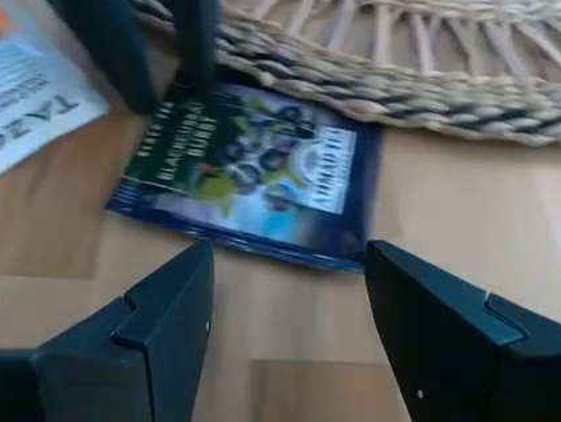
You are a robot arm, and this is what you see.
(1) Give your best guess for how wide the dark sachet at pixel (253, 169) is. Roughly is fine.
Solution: roughly 7 cm
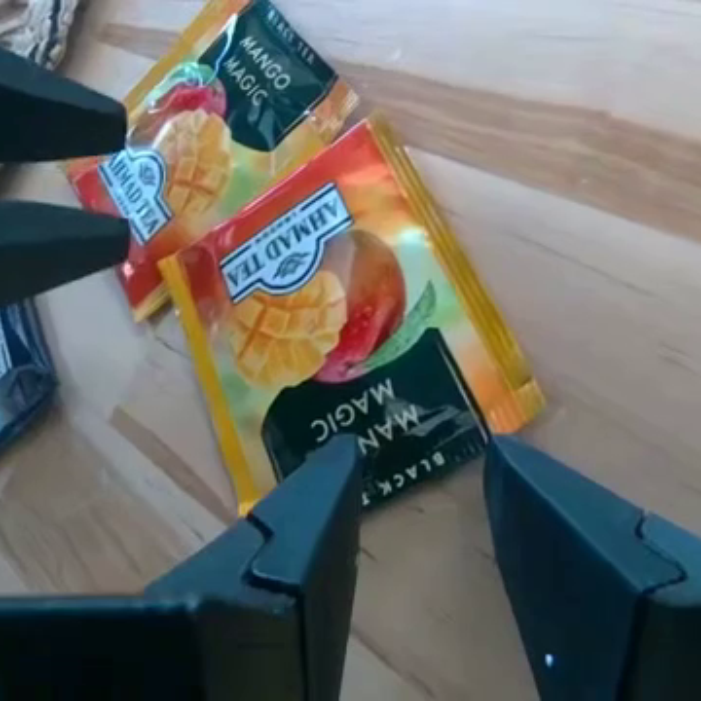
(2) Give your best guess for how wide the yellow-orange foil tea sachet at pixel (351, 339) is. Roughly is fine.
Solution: roughly 6 cm
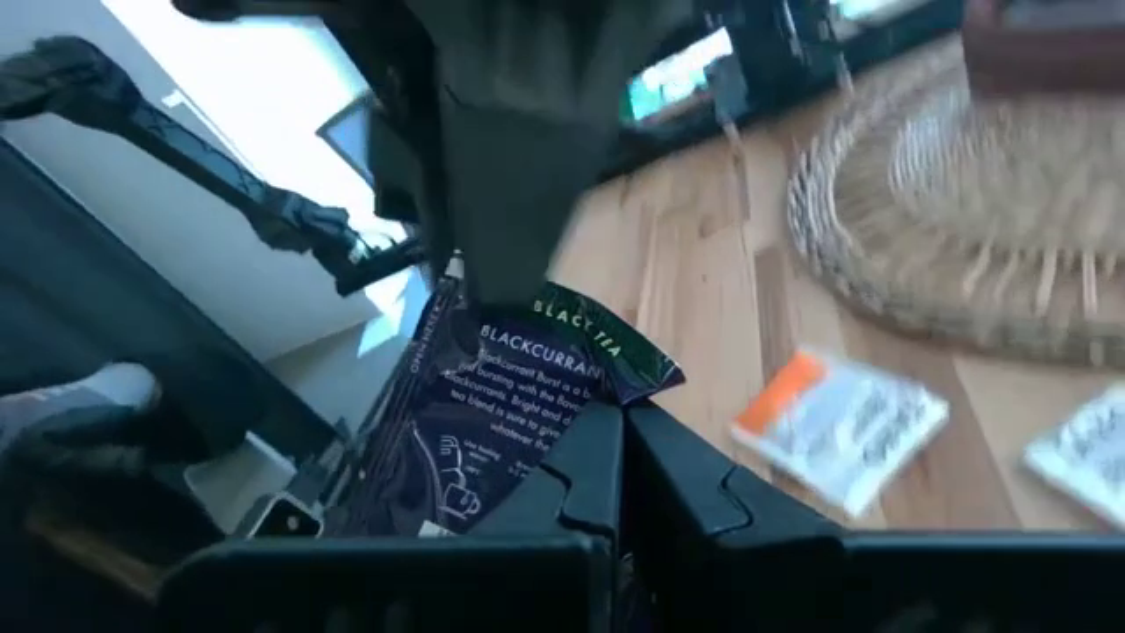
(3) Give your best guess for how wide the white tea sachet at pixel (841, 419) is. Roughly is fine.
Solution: roughly 8 cm
